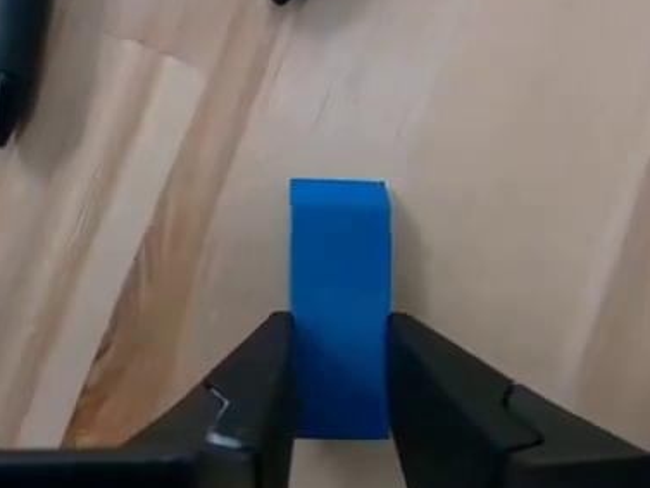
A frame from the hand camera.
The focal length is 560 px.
viewer distance to the small blue eraser at (338, 275):
10 cm
the spot at pixel (299, 449) range from camera:
11 cm
sensor-to-spot at pixel (292, 180) distance:
11 cm
camera depth of the spot at pixel (9, 18):
10 cm
farther one between the spot at pixel (376, 173) and the spot at pixel (250, 456):
the spot at pixel (376, 173)
